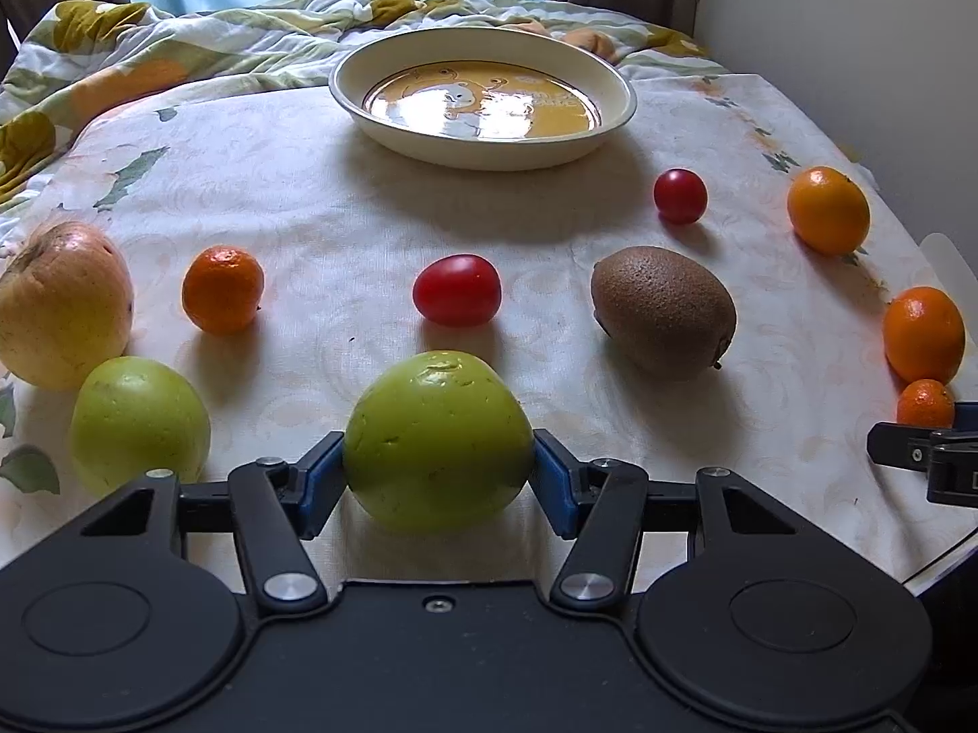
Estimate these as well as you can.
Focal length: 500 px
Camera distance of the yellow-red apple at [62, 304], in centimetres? 14.6cm.
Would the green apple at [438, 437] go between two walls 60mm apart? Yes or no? Yes.
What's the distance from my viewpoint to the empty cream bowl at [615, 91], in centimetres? 29.7cm.
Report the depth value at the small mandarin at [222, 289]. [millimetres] 180mm.
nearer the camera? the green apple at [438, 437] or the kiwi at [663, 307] The green apple.
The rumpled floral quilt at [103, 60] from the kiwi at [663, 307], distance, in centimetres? 106.6cm.
